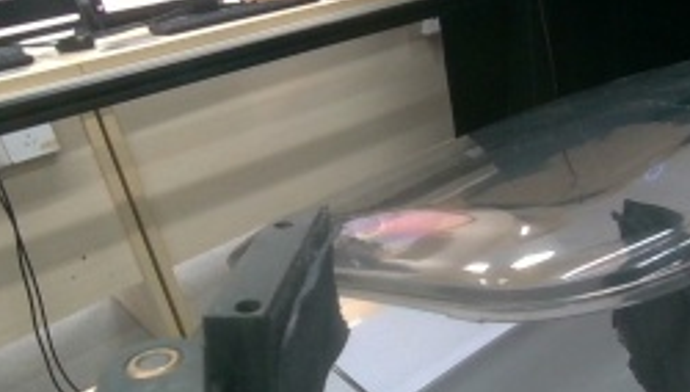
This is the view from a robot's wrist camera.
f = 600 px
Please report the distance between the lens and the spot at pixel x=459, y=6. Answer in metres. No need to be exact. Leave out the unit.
1.30
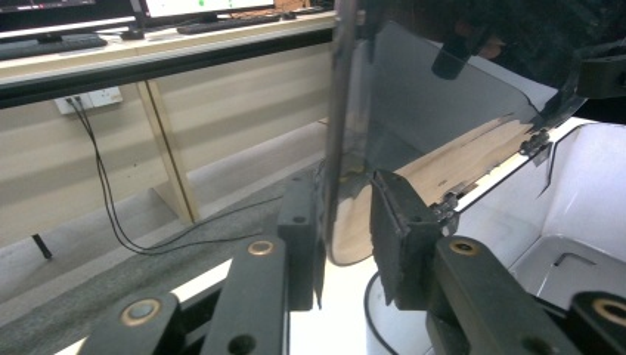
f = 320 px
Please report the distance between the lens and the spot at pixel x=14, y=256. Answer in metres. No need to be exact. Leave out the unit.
1.30
